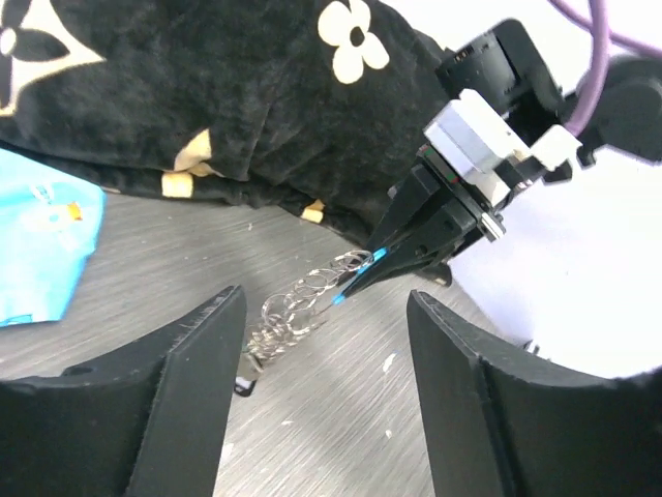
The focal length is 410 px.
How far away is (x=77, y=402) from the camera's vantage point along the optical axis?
0.054 m

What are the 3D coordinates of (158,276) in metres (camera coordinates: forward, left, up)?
(0.411, 0.175, -0.027)

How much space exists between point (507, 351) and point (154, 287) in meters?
0.378

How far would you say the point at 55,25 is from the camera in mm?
356

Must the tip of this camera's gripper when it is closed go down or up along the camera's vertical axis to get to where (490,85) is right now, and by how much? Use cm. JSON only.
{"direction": "up", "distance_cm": 13.6}

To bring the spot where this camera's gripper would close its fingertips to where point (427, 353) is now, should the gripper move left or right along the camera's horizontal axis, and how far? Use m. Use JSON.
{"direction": "right", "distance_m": 0.032}

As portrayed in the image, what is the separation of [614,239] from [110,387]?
0.746 metres

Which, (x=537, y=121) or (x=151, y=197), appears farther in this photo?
(x=151, y=197)

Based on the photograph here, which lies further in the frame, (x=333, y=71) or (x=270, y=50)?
(x=333, y=71)

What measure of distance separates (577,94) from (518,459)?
294mm

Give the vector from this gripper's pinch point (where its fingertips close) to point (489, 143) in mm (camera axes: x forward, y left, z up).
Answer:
(58, -84, 72)

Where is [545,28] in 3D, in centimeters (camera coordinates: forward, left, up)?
(60.4, -32.3, 33.4)

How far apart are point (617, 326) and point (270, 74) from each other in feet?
2.191

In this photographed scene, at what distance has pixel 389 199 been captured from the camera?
1.914ft

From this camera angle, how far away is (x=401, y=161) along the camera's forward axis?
551mm

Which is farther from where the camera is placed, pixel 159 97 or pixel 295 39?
pixel 295 39

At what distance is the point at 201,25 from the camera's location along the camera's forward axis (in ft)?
1.273

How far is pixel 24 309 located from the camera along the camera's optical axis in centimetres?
31.1

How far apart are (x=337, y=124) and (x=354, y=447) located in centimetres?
36.1

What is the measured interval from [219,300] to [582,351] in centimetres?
76.9

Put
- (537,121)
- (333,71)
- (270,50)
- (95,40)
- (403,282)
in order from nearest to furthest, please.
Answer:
(537,121), (95,40), (270,50), (333,71), (403,282)

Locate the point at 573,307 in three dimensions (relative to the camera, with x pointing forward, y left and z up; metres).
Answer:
(0.694, -0.418, -0.098)

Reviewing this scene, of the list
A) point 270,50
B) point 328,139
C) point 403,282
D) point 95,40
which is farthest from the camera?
point 403,282

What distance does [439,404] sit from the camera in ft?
0.373

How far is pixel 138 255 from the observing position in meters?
0.413

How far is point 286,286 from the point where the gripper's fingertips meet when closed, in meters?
0.353

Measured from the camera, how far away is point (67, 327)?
0.335 m
